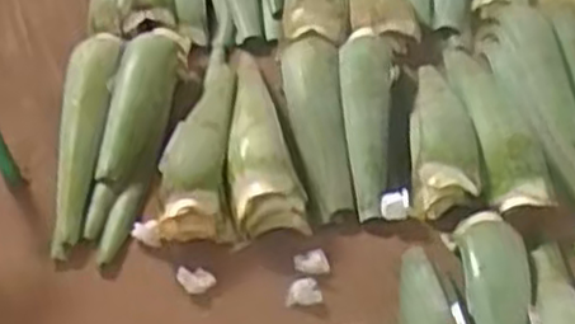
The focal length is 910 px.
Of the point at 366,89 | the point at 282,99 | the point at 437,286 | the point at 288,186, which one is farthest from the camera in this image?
the point at 282,99

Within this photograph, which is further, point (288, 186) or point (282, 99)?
point (282, 99)

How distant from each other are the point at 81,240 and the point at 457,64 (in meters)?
0.711

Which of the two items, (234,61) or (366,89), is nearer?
(366,89)

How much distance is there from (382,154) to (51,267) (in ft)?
1.616

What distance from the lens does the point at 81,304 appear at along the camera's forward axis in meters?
1.211

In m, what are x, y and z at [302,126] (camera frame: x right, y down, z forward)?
(0.025, -0.057, 1.478)

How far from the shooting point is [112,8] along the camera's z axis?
171.7 cm

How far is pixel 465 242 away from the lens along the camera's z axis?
1.201 metres

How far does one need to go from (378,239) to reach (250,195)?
19.4cm

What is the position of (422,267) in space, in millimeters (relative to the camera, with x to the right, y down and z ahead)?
(179, 140, 1202)

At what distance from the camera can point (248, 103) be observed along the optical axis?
1505mm

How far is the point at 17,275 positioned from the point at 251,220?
1.086 ft

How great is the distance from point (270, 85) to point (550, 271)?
62.1 cm

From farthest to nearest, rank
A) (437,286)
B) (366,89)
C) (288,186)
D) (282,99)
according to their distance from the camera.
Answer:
1. (282,99)
2. (366,89)
3. (288,186)
4. (437,286)

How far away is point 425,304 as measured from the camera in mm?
1103

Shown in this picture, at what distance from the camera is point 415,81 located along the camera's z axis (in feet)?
4.970

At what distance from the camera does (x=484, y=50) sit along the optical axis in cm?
159.5

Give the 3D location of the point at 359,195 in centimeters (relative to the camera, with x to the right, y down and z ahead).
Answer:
(10.4, 4.7, 130.8)

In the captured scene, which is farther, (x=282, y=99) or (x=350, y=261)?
(x=282, y=99)

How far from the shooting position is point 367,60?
57.50 inches

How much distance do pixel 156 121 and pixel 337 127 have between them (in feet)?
0.951

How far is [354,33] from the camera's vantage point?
61.68 inches
